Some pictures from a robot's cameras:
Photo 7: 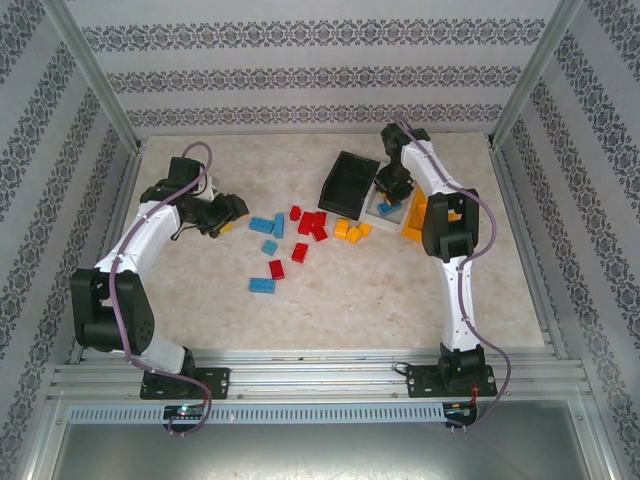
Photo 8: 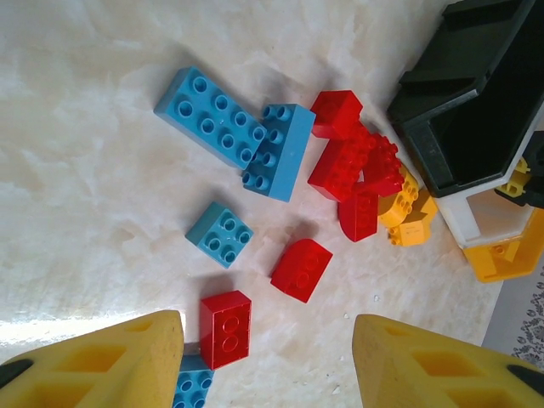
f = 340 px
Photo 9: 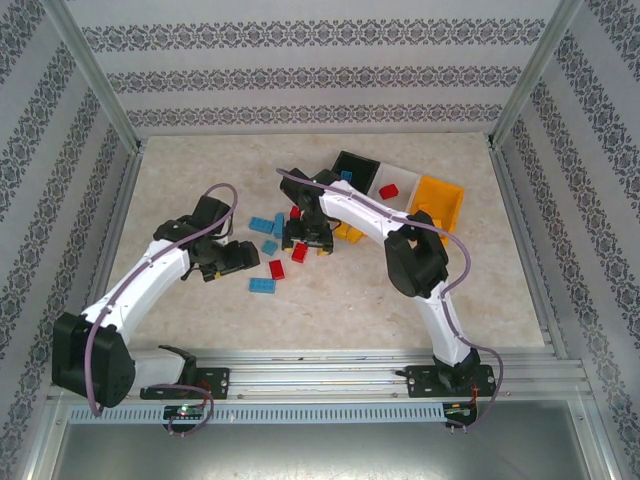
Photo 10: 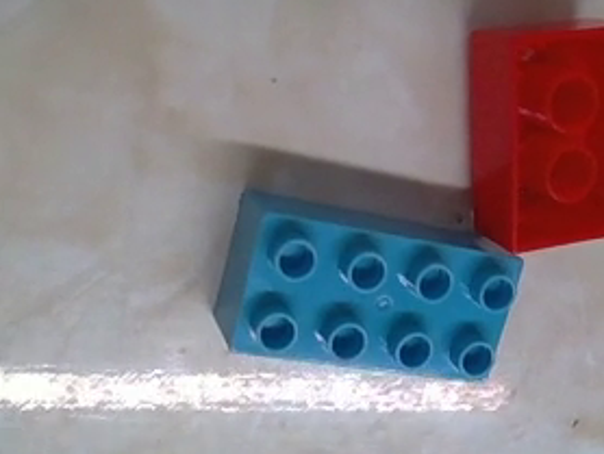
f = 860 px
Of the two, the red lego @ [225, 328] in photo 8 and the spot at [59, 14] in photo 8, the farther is the red lego @ [225, 328] in photo 8.
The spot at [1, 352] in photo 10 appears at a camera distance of one hundred eighty-eight millimetres.
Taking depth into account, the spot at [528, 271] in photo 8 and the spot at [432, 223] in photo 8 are one hundred fifty-three millimetres apart.
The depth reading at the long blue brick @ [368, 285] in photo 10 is one hundred eighty-three millimetres.
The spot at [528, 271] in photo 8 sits four hundred forty-three millimetres from the camera.
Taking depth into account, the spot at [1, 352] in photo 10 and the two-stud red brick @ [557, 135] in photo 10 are one hundred thirty millimetres apart.
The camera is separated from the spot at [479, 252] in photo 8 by four hundred thirty-two millimetres.
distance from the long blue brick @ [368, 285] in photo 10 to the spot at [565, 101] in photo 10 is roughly fifty-nine millimetres
